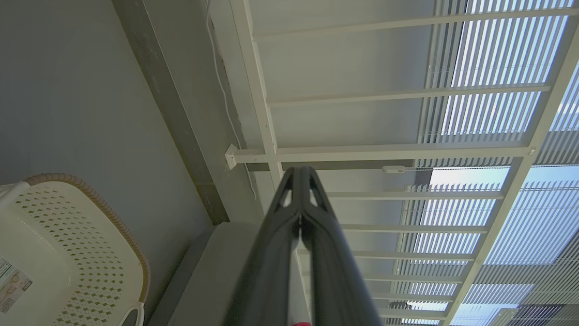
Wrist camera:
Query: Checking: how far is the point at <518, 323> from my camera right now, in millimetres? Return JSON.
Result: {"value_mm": 1618}
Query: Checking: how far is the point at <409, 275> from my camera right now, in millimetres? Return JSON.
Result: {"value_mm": 1361}
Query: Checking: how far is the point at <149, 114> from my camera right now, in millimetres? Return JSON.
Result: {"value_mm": 638}
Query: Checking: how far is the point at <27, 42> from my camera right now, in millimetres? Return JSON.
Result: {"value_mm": 377}
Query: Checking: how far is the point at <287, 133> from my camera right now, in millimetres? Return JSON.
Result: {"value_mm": 1097}
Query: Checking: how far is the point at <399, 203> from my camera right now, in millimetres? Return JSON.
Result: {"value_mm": 1117}
